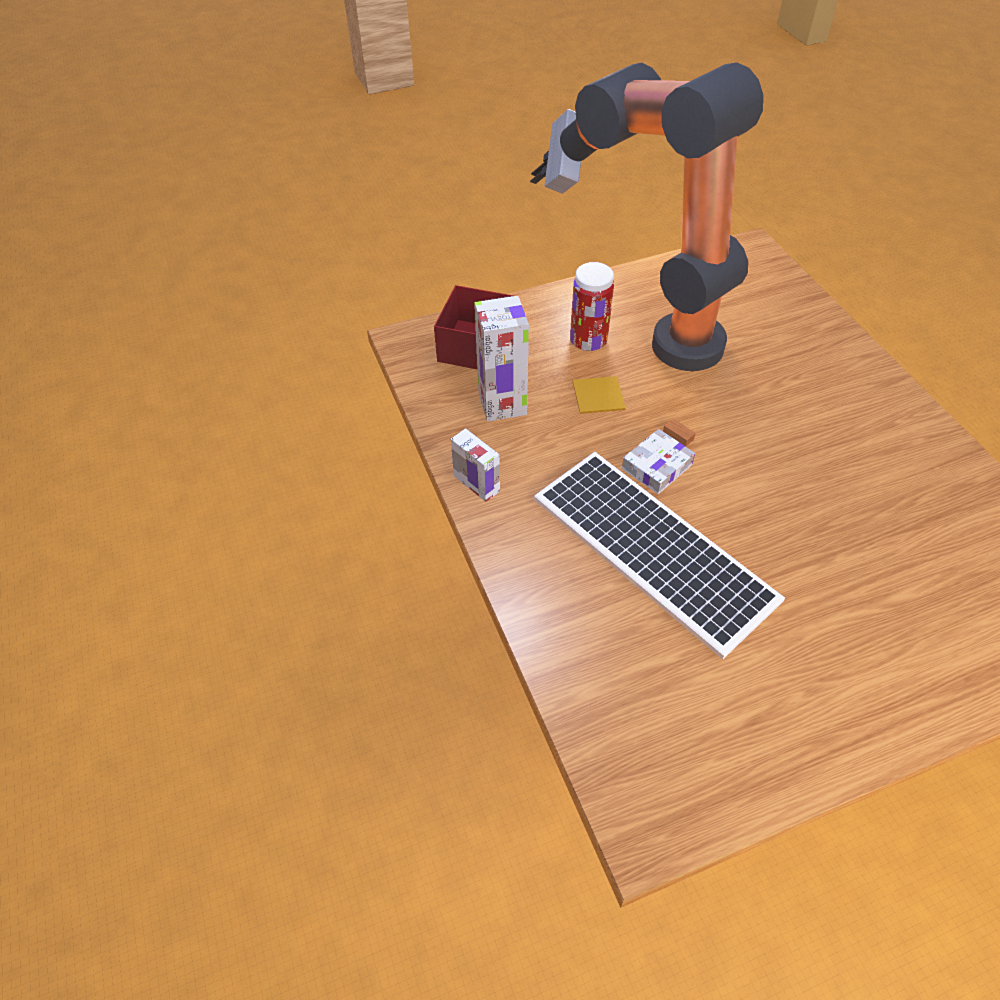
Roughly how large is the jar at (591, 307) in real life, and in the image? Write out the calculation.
Real size ≈ 15.0 cm
Edge pixels: (588, 350), (595, 262)
Size in the image = √((595 − 588)² + (350 − 262)²) = 88 px
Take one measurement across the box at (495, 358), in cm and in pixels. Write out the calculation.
Real size ≈ 7.7 cm
Edge pixels: (477, 360), (527, 357)
Size in the image = √((527 − 477)² + (360 − 357)²) = 50 px
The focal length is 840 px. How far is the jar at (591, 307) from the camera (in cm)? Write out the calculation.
Distance from the camera = focal length × real size / size in the image = 840 × 15.0 / 88 = 143.2 cm
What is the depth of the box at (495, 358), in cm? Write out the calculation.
Distance from the camera = focal length × real size / size in the image = 840 × 7.7 / 50 = 129.4 cm
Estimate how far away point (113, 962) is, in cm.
142.4
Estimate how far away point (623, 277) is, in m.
1.588
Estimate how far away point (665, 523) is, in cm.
121.3
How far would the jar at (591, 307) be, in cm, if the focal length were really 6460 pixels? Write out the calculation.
Distance from the camera = focal length × real size / size in the image = 6460 × 15.0 / 88 = 1101.1 cm
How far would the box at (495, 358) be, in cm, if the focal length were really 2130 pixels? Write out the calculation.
Distance from the camera = focal length × real size / size in the image = 2130 × 7.7 / 50 = 328.0 cm
